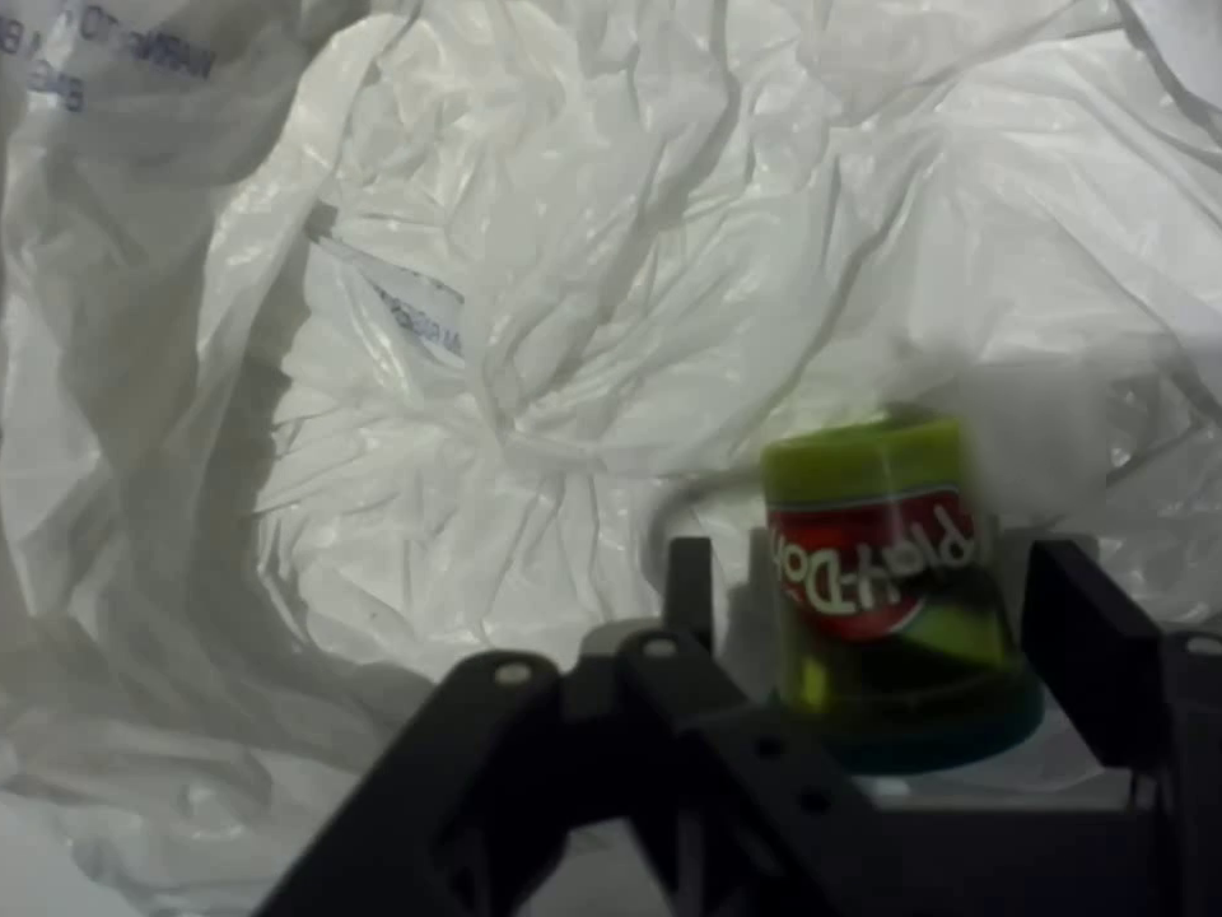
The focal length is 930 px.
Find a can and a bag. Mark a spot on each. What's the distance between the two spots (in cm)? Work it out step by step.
Can: pixel (884, 573), depth ≈ 15.3 cm
Bag: pixel (546, 293), depth ≈ 18.9 cm
Difference in the image plane ≈ 8.1 cm
Depth difference = 18.9 - 15.3 = 3.6 cm
Total distance = √(difference in the image plane² + depth difference²) = √(8.1² + 3.6²) = 8.9 cm
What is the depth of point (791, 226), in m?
0.176
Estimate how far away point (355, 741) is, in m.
0.212
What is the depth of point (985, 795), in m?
0.177
